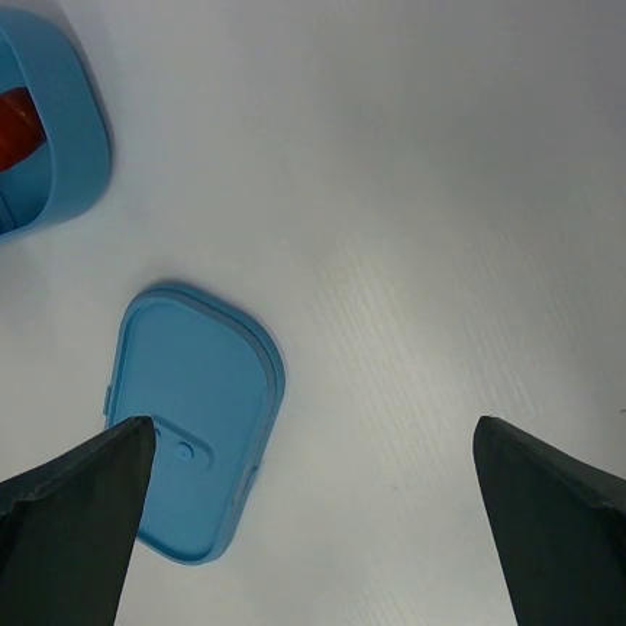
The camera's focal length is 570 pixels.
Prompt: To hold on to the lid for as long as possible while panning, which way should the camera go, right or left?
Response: Left

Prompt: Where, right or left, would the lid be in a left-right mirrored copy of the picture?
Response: Right

